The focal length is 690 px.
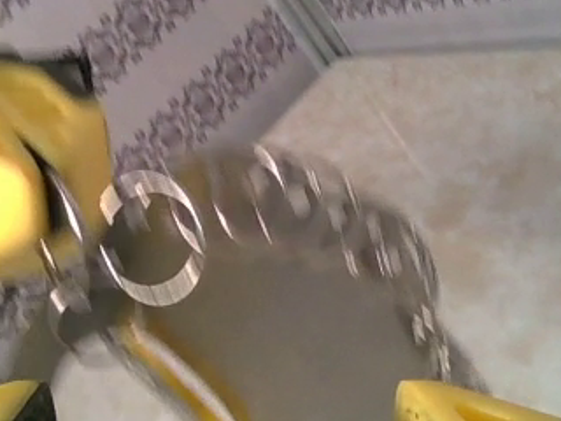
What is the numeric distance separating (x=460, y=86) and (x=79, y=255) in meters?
0.59

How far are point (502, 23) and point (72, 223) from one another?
2.149 ft

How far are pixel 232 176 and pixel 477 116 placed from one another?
52.4 centimetres

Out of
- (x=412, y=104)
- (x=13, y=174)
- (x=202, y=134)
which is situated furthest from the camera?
(x=202, y=134)

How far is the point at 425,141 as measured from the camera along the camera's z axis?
2.122 feet

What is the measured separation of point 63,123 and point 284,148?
2.167 feet

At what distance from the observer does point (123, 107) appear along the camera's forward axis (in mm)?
816

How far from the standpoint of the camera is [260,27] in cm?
89.7

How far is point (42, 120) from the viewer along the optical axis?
151 millimetres

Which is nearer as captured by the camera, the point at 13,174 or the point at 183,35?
the point at 13,174

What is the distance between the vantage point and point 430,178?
60.2 cm

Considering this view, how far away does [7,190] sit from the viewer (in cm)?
12.9

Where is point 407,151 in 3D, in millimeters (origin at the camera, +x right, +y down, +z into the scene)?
(117, -55, 652)

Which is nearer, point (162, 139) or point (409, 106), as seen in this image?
point (409, 106)

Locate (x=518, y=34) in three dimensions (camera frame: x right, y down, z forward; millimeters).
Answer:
(235, -176, 695)

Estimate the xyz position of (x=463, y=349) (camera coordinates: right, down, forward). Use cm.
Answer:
(11.4, 8.7, 45.3)

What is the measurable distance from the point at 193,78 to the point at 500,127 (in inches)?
16.03

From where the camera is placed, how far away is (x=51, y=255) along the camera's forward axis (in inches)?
5.37

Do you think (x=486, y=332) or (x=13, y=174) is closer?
(x=13, y=174)

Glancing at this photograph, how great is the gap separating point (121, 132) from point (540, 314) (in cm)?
54.0

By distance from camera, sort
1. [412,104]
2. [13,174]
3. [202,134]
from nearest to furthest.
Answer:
[13,174], [412,104], [202,134]

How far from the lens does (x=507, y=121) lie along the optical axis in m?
0.60

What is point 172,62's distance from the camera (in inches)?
33.05
